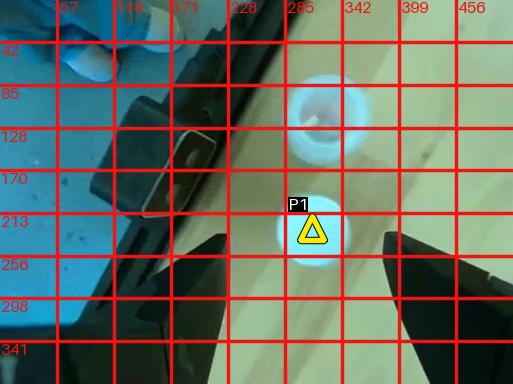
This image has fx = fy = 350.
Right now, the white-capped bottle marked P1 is 2.2 cm from the gripper tips.
